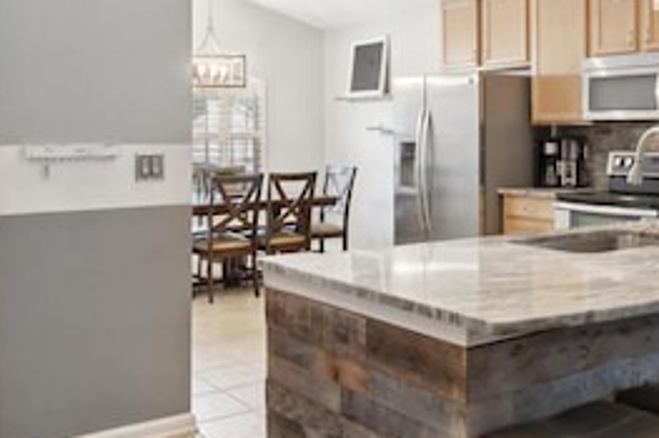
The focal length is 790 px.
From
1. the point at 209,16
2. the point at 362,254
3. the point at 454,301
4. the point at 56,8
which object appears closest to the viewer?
the point at 454,301

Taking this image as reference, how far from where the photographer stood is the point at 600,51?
5011 mm

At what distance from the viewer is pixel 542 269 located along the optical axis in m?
2.21

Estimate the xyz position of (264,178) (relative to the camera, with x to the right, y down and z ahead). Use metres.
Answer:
(-0.49, -0.31, 5.86)

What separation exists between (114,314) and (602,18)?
356 cm

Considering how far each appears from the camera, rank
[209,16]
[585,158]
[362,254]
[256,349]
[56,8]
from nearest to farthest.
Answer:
[362,254] → [56,8] → [256,349] → [585,158] → [209,16]

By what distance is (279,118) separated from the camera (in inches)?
312

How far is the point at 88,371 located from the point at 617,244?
2098mm

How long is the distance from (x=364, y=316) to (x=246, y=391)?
2.01m

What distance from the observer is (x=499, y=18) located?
18.7 ft

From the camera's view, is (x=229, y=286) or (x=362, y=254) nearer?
(x=362, y=254)

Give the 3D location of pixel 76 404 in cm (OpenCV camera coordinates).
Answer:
(-101, 73, 316)

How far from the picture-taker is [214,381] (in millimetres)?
4100

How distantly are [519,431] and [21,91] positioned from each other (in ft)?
7.16

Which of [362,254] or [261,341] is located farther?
[261,341]

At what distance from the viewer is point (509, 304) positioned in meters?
1.78

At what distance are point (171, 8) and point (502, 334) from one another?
218cm

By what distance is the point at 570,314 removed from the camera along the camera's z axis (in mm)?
1718

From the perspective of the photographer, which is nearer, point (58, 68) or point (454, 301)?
point (454, 301)

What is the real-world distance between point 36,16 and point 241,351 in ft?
7.80

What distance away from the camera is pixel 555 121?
5.40 m

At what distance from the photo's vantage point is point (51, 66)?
2986 millimetres

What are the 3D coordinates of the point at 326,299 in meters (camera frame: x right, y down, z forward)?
(-0.01, 0.22, 2.21)
